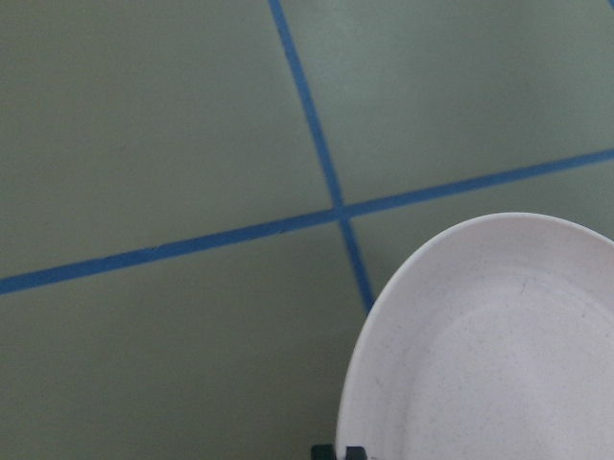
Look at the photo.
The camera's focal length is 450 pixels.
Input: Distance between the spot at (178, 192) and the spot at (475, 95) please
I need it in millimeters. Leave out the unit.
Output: 309
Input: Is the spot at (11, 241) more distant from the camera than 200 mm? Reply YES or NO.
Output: YES
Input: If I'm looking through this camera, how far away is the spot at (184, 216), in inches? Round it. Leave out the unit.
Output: 13
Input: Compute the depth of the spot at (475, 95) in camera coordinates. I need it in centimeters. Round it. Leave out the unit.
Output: 45
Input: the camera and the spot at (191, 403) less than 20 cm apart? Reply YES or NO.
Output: NO
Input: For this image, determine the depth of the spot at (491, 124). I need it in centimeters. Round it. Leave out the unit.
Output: 44
